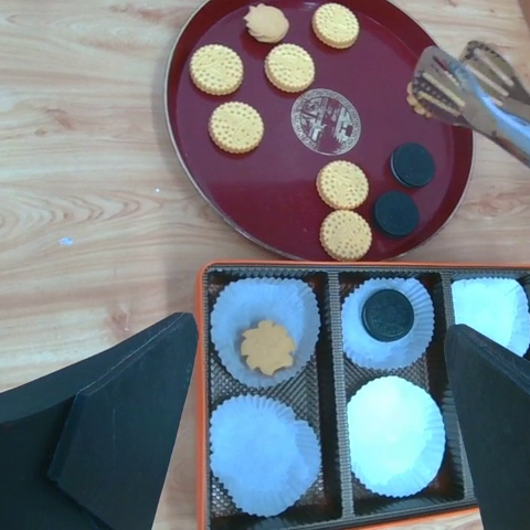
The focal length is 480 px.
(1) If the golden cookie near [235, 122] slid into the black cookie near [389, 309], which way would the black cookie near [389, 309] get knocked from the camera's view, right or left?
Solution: Right
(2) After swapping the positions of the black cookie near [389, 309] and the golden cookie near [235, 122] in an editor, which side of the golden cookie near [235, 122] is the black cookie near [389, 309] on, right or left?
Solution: Left
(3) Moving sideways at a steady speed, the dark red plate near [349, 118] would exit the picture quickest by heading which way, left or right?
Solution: Right
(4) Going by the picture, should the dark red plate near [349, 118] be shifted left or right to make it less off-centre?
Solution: Left
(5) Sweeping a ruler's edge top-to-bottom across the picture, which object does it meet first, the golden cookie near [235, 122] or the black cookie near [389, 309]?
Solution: The golden cookie
